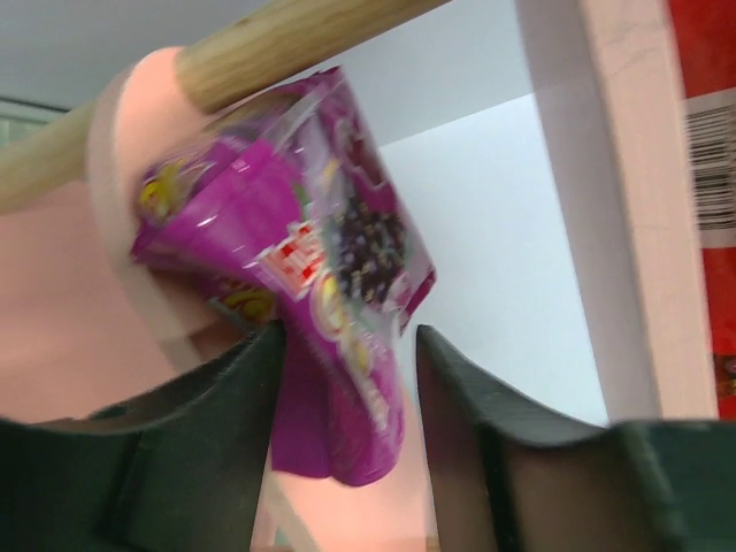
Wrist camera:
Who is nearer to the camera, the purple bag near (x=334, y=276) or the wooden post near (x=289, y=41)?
purple bag
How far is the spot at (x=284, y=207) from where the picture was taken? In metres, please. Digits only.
0.150
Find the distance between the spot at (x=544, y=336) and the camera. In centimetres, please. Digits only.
66.0
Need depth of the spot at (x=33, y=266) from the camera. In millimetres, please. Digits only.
284
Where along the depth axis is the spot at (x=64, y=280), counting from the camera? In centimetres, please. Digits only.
30.1
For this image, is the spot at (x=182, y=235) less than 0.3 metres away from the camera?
yes
